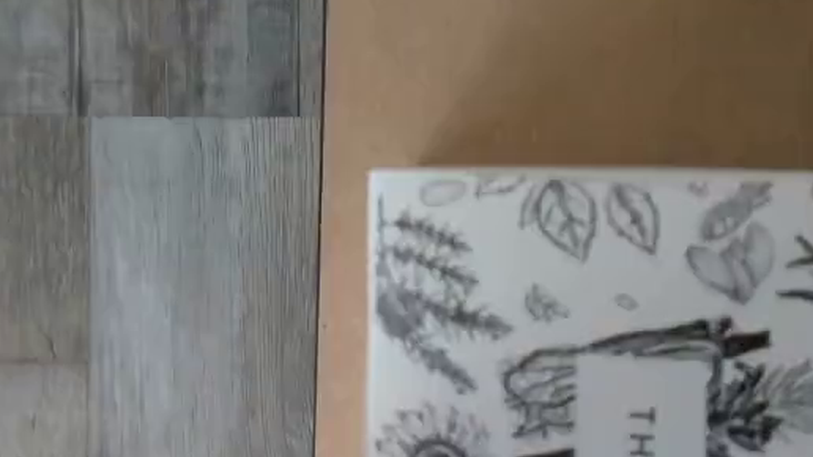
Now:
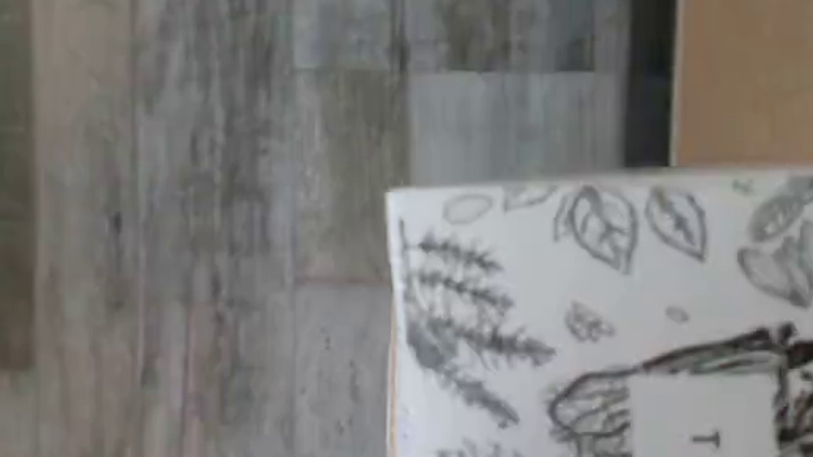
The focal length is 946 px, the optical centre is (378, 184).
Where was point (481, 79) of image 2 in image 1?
[171, 125]
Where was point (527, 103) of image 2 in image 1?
[224, 153]
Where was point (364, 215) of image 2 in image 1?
[36, 282]
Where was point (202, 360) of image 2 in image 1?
out of view
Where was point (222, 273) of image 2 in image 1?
out of view
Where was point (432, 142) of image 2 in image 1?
[116, 198]
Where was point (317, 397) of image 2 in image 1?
out of view
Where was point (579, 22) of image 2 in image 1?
[282, 61]
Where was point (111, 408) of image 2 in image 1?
out of view
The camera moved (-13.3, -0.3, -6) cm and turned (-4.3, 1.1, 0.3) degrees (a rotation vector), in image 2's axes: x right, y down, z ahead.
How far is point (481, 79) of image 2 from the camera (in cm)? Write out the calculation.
In image 1: (171, 125)
Lens distortion: small
Corrected for the turn = (171, 125) rotated by (4.3, -1.1, -0.3) degrees = (150, 54)
Parallax in x = 150 − 481 = -331 px
Pixels from centre = 150 − 378 = -228 px
Depth = (focal length × move right − pixels from centre × move ahead) / parallax = (946 × (-13.3) − (-228) × (-6)) / (-331) = (-12581.8 − 1368) / (-331) = -13949.8 / (-331) = 42.1 cm
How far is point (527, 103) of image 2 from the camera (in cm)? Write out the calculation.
In image 1: (224, 153)
Lens distortion: small
Corrected for the turn = (224, 153) rotated by (4.3, -1.1, -0.3) degrees = (204, 82)
Parallax in x = 204 − 527 = -323 px
Pixels from centre = 204 − 378 = -174 px
Depth = (focal length × move right − pixels from centre × move ahead) / parallax = (946 × (-13.3) − (-174) × (-6)) / (-323) = (-12581.8 − 1044) / (-323) = -13625.8 / (-323) = 42.2 cm
